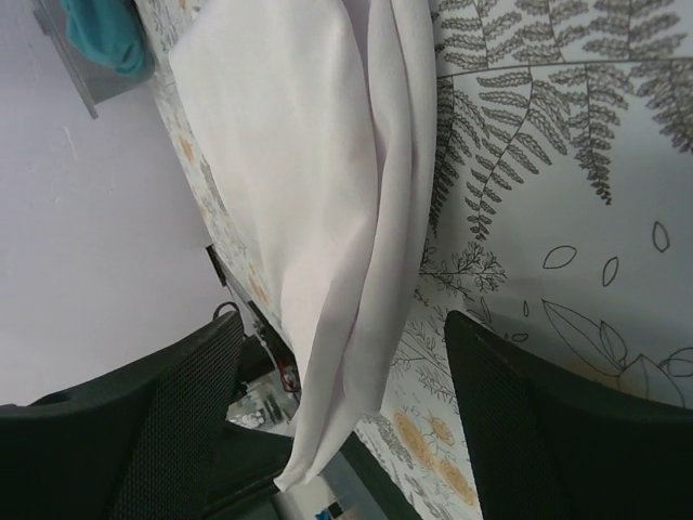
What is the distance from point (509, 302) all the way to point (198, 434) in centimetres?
9.7

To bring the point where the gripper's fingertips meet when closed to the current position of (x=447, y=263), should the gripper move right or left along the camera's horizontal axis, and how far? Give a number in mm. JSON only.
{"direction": "right", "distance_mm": 38}

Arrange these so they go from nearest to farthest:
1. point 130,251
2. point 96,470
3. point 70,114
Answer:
point 96,470 → point 70,114 → point 130,251

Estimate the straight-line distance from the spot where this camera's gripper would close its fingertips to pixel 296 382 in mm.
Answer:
470

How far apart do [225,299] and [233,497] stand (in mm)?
806

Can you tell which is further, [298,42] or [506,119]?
[298,42]

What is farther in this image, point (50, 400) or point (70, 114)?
point (70, 114)

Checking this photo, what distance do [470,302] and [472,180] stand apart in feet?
0.157

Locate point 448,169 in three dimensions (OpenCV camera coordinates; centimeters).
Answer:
(3.1, -2.9, 13.1)

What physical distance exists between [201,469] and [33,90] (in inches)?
29.86

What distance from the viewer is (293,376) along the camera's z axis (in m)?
0.586

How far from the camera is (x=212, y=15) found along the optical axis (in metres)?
0.188

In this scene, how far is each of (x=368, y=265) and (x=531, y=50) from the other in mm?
73

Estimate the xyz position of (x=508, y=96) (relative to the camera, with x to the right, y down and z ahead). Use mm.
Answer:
(39, -40, 102)

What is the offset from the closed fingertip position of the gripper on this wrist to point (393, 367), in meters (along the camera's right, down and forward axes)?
(0.028, 0.041, 0.098)

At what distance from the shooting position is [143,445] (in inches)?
3.07

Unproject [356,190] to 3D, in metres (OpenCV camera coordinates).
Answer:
(0.003, -0.024, 0.136)

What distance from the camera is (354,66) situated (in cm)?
12.3

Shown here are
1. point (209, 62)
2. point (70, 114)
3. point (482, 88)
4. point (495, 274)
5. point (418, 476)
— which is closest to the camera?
point (482, 88)

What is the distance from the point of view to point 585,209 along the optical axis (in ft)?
0.317

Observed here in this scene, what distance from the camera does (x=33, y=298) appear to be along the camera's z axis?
0.736 m

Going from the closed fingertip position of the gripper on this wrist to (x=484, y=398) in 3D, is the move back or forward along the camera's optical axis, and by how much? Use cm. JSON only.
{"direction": "back", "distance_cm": 4.2}

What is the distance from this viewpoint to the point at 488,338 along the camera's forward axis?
11.4 centimetres

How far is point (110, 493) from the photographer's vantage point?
0.225 feet

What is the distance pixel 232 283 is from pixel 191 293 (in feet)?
0.473

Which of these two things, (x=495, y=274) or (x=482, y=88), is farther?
(x=495, y=274)

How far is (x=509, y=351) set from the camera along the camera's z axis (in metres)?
0.104
